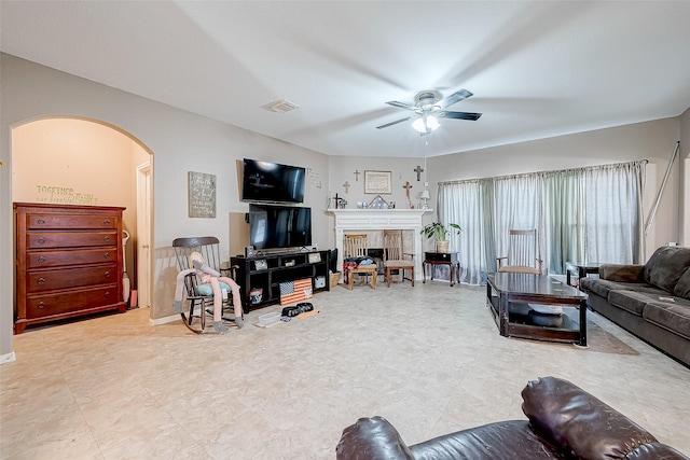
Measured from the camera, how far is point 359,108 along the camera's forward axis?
359cm

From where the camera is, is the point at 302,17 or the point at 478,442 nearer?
the point at 478,442

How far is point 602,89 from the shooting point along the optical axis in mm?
3109

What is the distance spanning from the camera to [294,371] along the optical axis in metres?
2.30

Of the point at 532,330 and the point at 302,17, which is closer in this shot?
the point at 302,17

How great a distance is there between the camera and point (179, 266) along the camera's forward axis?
3578mm

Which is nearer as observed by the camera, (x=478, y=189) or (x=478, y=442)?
(x=478, y=442)

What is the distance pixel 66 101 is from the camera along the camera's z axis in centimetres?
277

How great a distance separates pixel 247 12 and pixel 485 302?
4.47 metres

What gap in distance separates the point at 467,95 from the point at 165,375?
357 centimetres

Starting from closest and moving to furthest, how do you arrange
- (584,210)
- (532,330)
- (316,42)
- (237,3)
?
(237,3)
(316,42)
(532,330)
(584,210)

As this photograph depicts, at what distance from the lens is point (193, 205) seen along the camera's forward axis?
3730 mm

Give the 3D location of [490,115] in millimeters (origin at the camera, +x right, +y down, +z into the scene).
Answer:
(1967, -1550, 3855)

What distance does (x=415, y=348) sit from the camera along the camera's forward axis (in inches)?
106

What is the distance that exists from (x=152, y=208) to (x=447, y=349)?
3607mm

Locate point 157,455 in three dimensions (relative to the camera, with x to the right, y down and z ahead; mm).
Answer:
(-960, 1156, 1459)

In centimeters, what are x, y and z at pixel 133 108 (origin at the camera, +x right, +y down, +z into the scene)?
(-239, -137, 321)

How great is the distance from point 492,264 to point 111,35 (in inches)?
238

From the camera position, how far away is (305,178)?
5406 mm

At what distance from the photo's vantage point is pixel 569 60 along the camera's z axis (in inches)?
101

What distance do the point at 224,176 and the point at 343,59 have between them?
7.97 feet

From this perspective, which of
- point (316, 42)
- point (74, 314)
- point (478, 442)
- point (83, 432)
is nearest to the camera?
point (478, 442)

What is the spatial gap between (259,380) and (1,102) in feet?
10.5
